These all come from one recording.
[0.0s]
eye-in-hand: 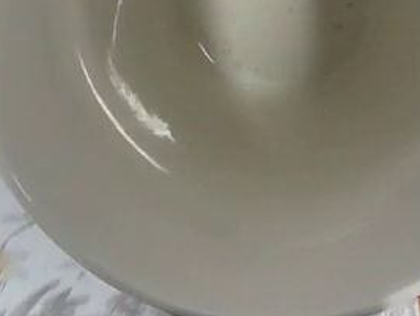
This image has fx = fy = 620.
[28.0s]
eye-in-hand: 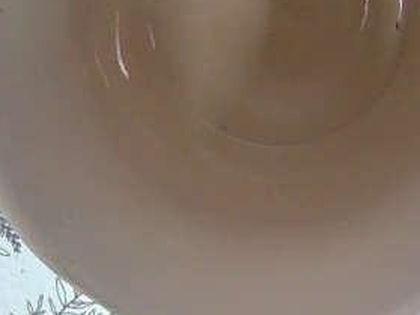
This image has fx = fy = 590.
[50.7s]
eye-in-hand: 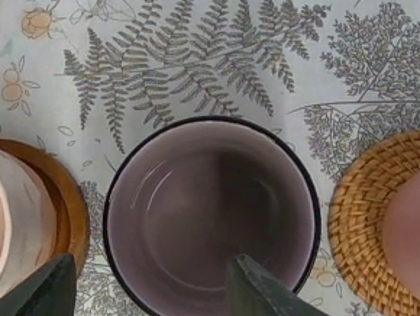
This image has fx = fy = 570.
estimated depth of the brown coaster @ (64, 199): 315 millimetres.
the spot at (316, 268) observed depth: 323 millimetres.
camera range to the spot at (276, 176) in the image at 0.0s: 108 millimetres.
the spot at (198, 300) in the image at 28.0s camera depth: 96 millimetres.
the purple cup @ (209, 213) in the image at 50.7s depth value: 315 millimetres.
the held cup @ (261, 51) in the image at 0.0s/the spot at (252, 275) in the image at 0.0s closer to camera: The spot at (252, 275) in the image at 0.0s.
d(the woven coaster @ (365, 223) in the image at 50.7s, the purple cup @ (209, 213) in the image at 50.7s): 86 millimetres.
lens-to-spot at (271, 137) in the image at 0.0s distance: 116 millimetres.
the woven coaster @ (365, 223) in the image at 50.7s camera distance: 319 millimetres.
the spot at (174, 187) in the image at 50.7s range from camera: 314 millimetres.
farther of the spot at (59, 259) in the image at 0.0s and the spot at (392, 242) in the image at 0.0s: The spot at (59, 259) in the image at 0.0s.
